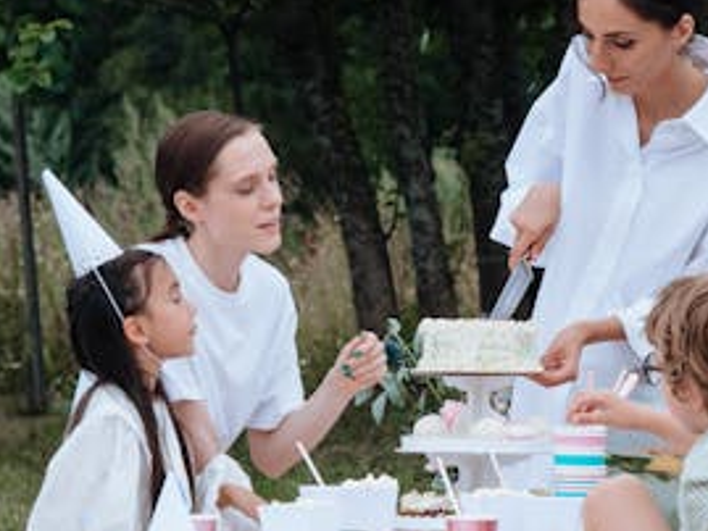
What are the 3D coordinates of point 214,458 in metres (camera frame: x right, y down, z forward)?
(-0.31, 0.43, 5.73)

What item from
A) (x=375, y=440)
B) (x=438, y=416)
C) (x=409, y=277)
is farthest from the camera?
(x=409, y=277)

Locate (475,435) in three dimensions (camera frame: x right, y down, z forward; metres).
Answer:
(0.26, 0.36, 5.46)

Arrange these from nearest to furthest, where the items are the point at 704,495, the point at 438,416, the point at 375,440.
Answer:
the point at 704,495 < the point at 438,416 < the point at 375,440

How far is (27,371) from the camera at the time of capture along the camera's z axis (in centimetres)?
1368

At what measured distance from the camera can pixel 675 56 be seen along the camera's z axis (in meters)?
5.76

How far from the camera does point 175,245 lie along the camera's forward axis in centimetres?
595

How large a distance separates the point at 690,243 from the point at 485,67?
6.04m

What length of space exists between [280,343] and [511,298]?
1.82 ft

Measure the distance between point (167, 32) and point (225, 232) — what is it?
24613mm

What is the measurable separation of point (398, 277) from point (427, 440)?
868 cm

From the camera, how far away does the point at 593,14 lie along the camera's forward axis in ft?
18.5

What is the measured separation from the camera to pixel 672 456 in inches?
210

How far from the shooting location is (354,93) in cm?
2199

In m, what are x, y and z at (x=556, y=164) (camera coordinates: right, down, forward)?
(0.48, -0.24, 6.02)

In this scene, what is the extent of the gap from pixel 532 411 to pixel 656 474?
0.38m

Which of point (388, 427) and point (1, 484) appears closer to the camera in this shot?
point (1, 484)

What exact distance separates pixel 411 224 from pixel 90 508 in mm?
6215

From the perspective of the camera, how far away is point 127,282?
548 centimetres

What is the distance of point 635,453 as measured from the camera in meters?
5.71

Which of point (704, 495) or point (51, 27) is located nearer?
point (704, 495)

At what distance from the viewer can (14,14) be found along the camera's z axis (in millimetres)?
9525

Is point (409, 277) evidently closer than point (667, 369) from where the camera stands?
No
